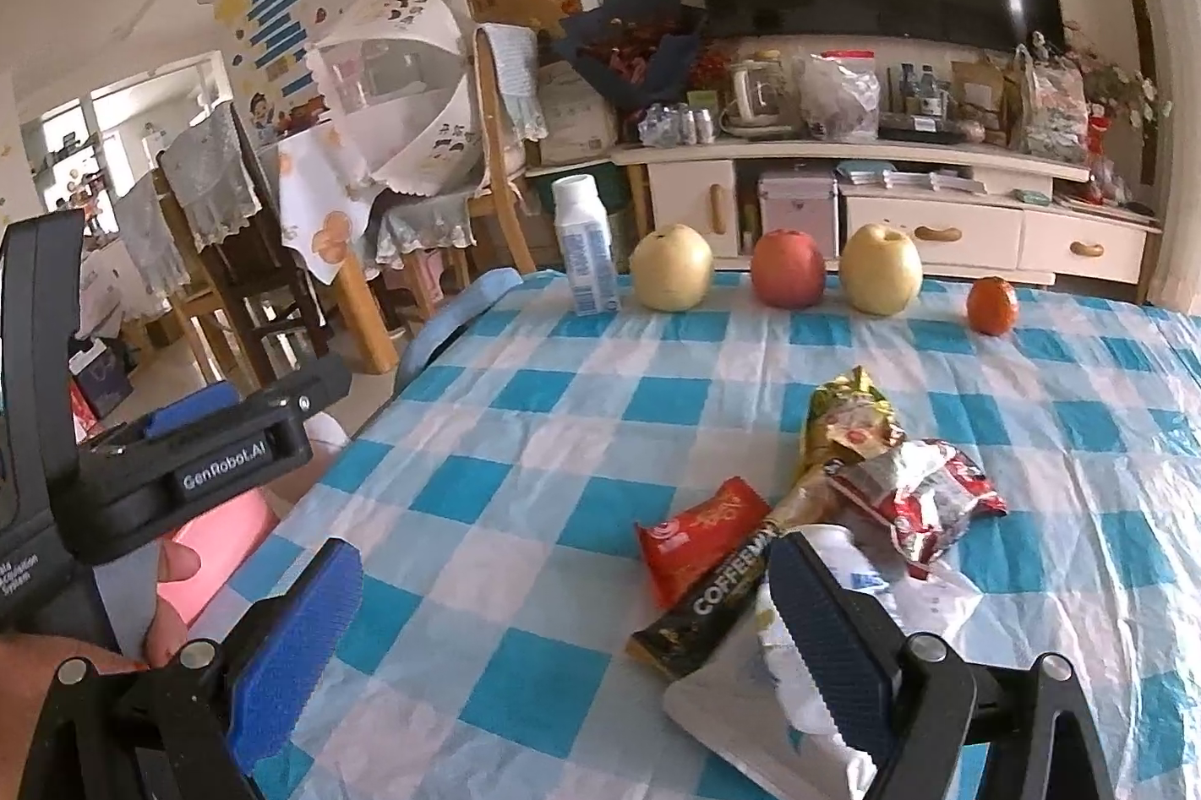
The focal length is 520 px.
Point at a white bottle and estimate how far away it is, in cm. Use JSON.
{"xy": [586, 246], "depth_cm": 47.4}
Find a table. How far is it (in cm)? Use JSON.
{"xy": [483, 516], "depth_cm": 31.4}
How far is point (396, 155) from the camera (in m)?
1.18
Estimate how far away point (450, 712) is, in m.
0.21
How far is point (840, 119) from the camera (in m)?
1.08
